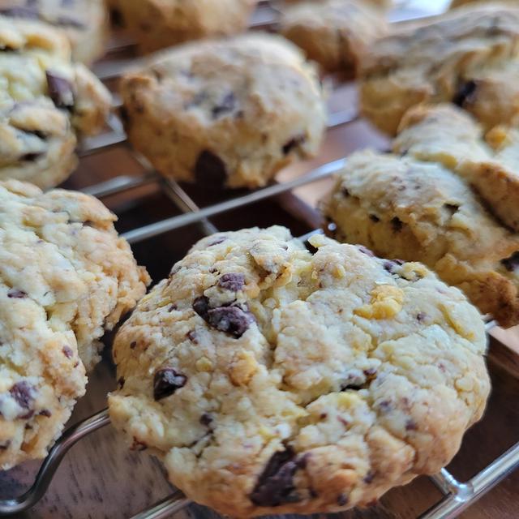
The length of the chocolate chunk near (224, 317) is what?
=> ~1.1 cm
Jaw opening for the chocolate chip near (278, 480)?
=> ~0.8 cm
How wide must the gripper open to fit around the scone near (297, 373)?
=> ~6.6 cm
